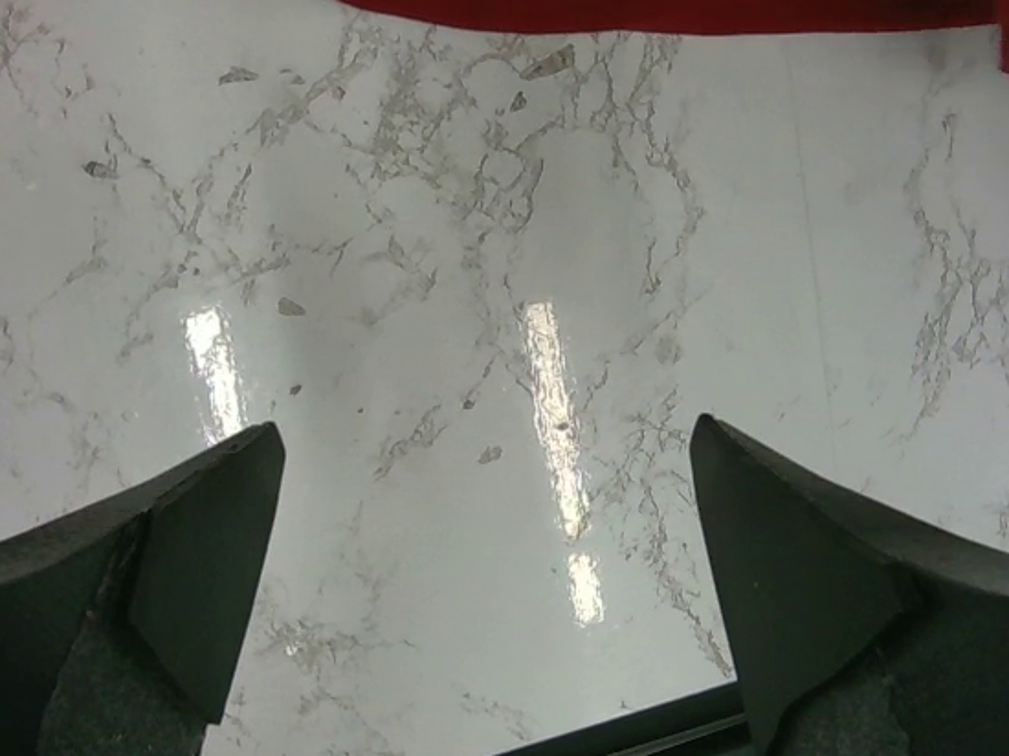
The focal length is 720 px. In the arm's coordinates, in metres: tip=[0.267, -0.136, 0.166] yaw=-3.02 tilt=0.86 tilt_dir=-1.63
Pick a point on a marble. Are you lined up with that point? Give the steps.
Marble: at (210, 200)
Where the gripper would land if lowered straight down: (411, 381)
Offset right in the image ≈ -0.078 m
Offset up in the image ≈ 0.073 m
Image right, in the arm's axes = (cos(yaw), sin(yaw)) = (cos(-3.02), sin(-3.02)) = (-0.993, -0.121)
Image up, in the arm's axes = (-sin(yaw), cos(yaw)) = (0.121, -0.993)
Move = offset right * image right + offset up * image up = -0.078 * (-0.993, -0.121) + 0.073 * (0.121, -0.993) = (0.086, -0.063) m
Goal = tip + move = (0.267, -0.136) + (0.086, -0.063) = (0.353, -0.199) m
Distance to move = sqrt(0.086^2 + (-0.063)^2) = 0.107 m
Lined up (within 0.02 m)? 0.107 >= 0.02, so no
